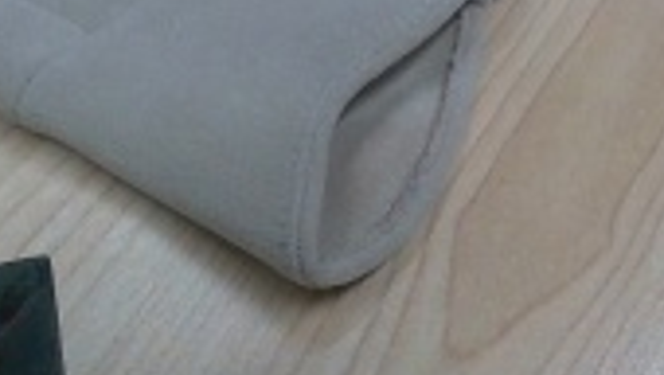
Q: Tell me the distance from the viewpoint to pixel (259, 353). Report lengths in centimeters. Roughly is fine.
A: 12cm.
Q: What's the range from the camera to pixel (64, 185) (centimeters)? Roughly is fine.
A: 14cm.
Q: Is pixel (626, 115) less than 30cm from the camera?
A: Yes.
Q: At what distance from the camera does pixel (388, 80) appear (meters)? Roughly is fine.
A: 0.15m.
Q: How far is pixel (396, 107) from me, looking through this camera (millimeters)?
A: 148mm.
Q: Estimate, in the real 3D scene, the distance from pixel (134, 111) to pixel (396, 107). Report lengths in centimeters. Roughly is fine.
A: 4cm.
